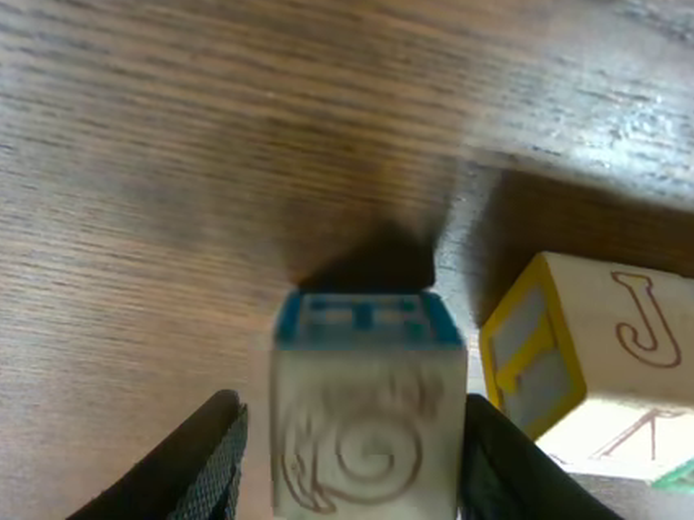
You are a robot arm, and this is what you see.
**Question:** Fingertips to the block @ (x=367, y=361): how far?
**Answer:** 2.3 cm

